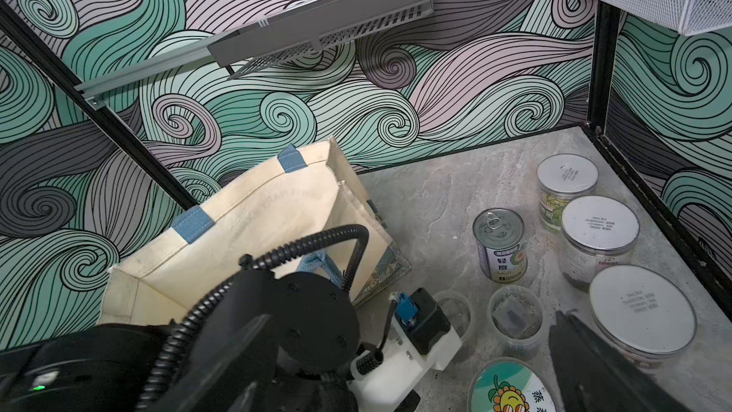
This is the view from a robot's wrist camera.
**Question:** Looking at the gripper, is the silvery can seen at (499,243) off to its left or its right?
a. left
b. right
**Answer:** b

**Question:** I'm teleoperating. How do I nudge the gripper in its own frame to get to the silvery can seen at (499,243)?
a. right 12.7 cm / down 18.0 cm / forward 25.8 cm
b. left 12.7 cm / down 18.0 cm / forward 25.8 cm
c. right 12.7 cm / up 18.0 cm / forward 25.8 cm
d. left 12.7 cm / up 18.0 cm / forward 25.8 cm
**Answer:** a

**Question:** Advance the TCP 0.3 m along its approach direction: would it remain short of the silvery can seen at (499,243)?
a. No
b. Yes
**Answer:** a

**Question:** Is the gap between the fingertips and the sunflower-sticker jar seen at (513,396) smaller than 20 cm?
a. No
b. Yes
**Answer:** a

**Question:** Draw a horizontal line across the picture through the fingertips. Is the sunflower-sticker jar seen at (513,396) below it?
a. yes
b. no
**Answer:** a

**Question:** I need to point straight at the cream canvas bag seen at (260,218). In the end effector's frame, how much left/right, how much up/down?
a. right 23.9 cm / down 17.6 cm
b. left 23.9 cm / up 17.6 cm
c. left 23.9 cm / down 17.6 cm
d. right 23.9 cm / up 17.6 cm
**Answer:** c

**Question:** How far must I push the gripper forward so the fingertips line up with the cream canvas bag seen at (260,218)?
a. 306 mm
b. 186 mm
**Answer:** a

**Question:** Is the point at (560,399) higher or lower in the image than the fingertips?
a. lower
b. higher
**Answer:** a

